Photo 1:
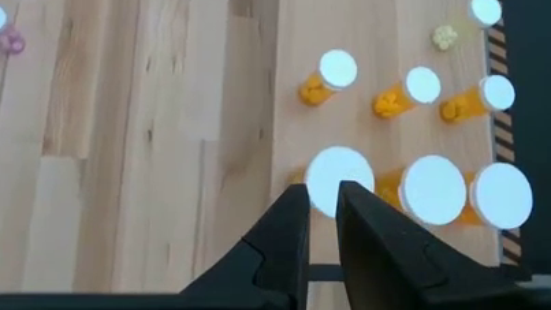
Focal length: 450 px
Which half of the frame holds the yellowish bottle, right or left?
Right
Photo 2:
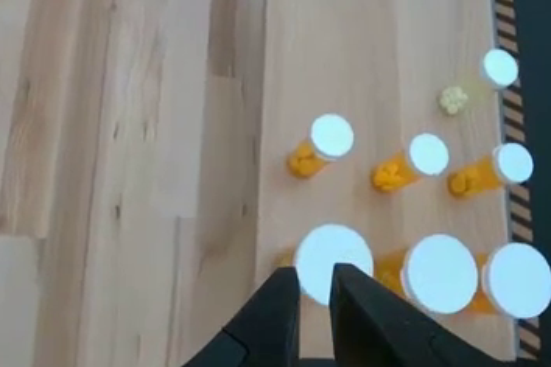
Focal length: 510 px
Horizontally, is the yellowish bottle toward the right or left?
Right
